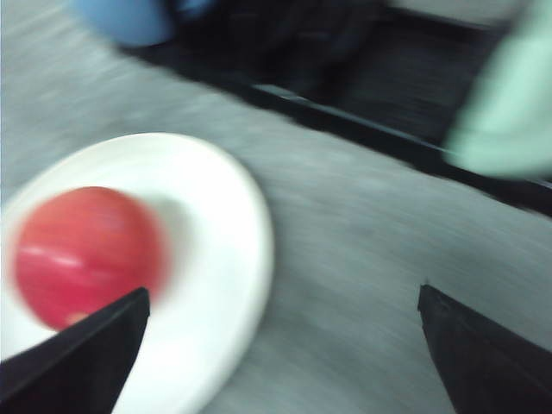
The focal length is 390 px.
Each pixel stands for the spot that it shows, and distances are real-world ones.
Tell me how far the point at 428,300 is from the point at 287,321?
0.393 feet

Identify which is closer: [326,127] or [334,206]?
[334,206]

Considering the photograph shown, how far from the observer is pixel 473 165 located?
0.170m

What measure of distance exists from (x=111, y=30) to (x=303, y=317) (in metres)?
0.241

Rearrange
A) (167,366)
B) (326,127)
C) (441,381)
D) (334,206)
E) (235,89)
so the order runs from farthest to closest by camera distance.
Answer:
1. (235,89)
2. (326,127)
3. (334,206)
4. (167,366)
5. (441,381)

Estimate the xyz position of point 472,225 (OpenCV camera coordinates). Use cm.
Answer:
(10.8, 1.1, 22.4)

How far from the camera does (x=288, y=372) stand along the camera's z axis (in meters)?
0.208

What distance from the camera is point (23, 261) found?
0.193 meters

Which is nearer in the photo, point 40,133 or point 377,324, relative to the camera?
point 377,324

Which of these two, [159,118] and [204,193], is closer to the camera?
[204,193]

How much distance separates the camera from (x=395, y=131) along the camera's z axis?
240 millimetres

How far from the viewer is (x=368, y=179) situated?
252 millimetres

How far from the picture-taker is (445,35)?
0.285 m

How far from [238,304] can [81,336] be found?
0.131 metres

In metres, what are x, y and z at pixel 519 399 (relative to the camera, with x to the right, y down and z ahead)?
(0.044, 0.036, 0.073)

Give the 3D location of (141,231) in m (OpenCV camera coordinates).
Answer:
(-0.077, 0.014, 0.211)

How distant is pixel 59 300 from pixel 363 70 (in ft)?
0.802

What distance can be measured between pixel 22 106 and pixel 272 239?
28.3 centimetres

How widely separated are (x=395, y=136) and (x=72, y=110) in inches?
10.90

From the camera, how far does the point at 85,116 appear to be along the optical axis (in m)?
0.337

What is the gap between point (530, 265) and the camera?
208 mm

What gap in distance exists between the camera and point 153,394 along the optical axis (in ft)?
0.696

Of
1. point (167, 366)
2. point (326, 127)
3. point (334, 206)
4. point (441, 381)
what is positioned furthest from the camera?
point (326, 127)
